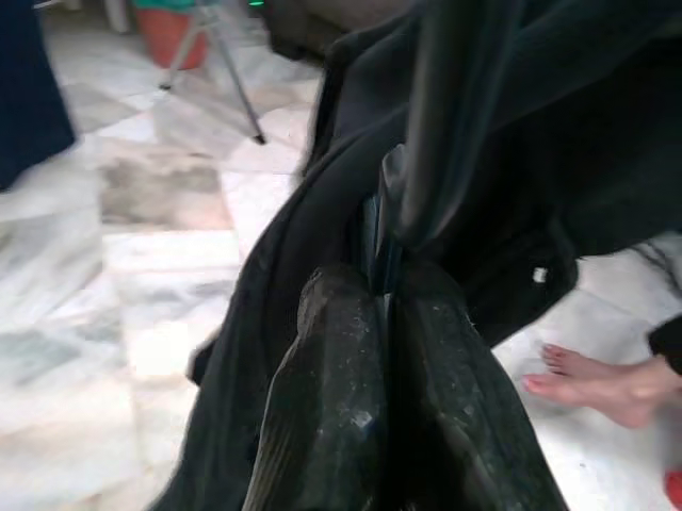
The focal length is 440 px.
Of point [120, 382] and point [130, 210], the one farther from the camera is point [130, 210].
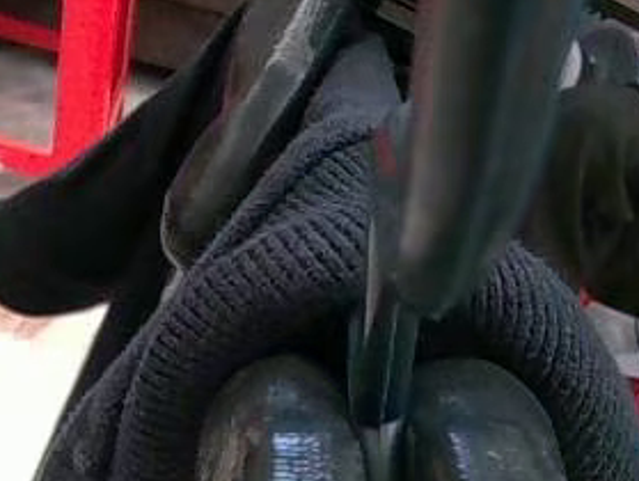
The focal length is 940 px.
Of point [99, 388] and point [369, 292], the one farther from the camera is point [99, 388].
